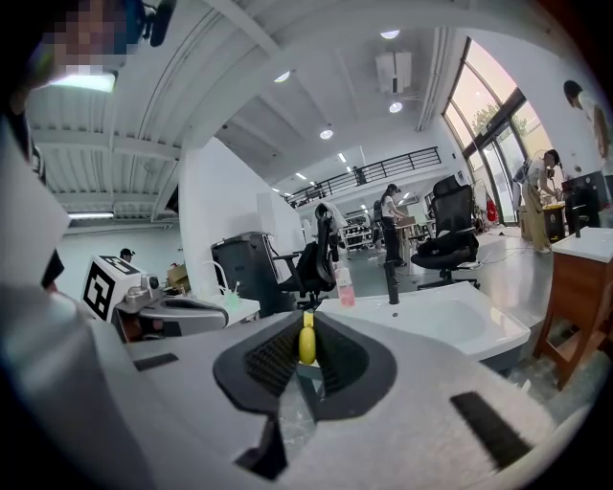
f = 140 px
proximity winner the spot at pixel (390,141) vs the brush at (306,343): brush at (306,343)
measured depth of the spot at pixel (282,334) (metres): 0.08
estimated depth of the spot at pixel (361,157) (metres): 5.25
Distance (the spot at pixel (361,157), the brush at (306,343)) (metres): 6.56
more remote of the spot at pixel (391,144) and the spot at pixel (262,164): spot at pixel (262,164)
the spot at pixel (289,180) observed depth (metres): 6.47
